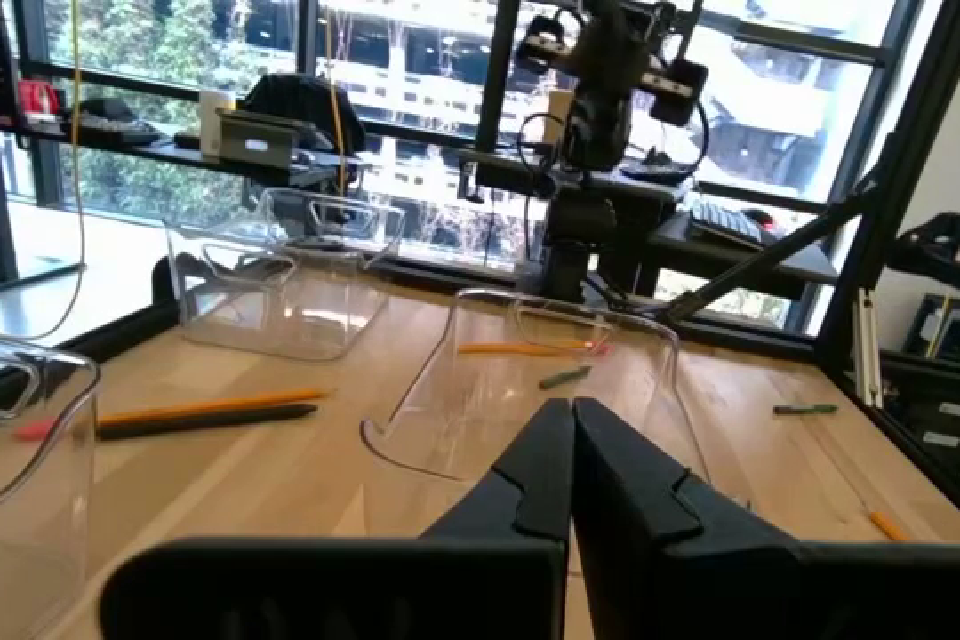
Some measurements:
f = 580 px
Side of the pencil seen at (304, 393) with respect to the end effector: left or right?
left

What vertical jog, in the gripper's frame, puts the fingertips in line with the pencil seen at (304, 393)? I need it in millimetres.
153 millimetres down

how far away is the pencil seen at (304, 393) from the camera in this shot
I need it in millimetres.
approx. 463 millimetres

